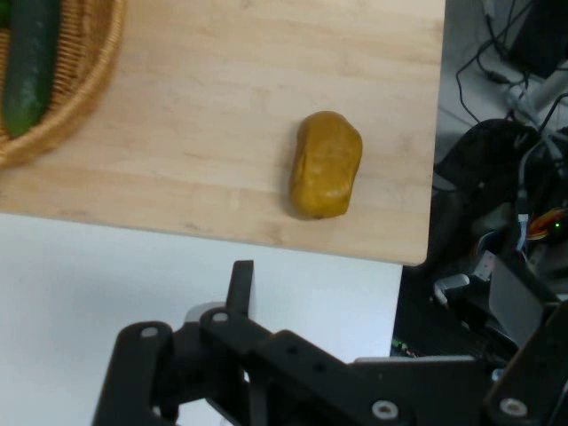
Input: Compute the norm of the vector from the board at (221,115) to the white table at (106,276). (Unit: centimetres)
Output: 17.2 cm.
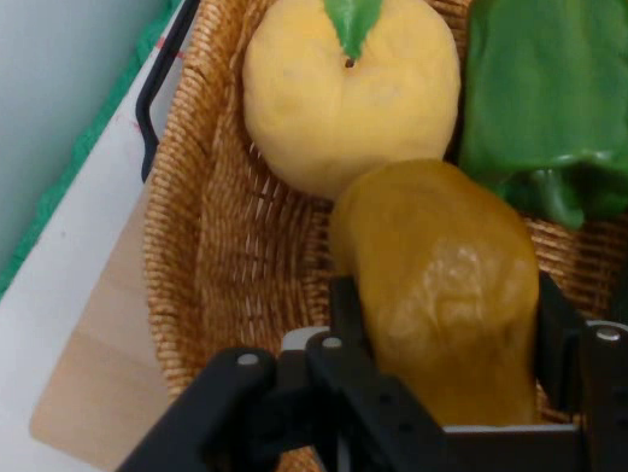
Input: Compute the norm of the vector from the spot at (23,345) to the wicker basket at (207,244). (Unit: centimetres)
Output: 11.7 cm.
